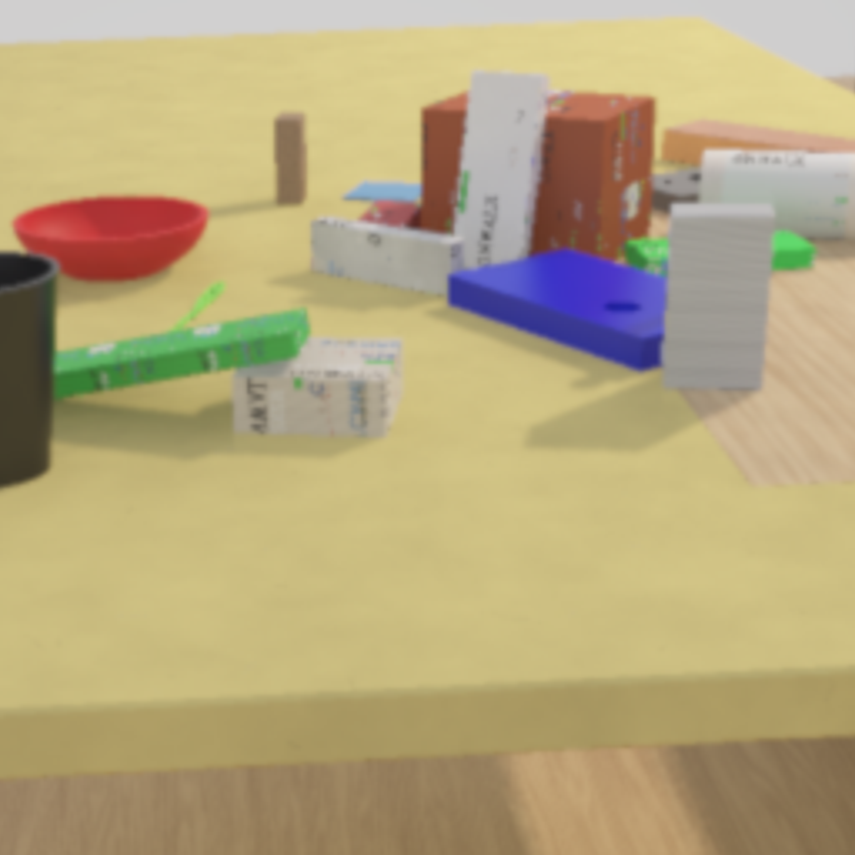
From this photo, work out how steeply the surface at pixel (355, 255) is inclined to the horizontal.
90 degrees

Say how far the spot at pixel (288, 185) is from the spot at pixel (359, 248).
9.0 in

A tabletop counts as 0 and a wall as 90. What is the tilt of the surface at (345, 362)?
1 degree

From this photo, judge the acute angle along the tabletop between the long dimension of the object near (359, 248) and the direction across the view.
36 degrees

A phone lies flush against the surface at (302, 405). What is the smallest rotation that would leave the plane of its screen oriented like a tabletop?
90 degrees

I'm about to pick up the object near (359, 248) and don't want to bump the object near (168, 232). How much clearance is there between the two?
2.7 in

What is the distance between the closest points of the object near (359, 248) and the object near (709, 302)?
7.5 in

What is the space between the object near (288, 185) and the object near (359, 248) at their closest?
7.3 in

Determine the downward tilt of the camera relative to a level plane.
20 degrees

